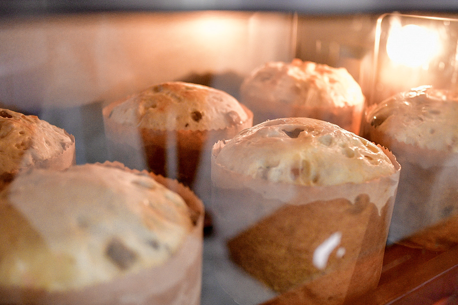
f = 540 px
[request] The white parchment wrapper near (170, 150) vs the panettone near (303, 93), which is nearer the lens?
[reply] The white parchment wrapper.
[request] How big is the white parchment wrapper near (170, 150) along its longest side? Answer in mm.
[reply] About 95 mm.
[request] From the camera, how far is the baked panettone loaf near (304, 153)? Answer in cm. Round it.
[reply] About 30 cm.
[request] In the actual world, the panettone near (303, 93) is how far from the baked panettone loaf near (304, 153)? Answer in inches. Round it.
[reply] About 6 in.
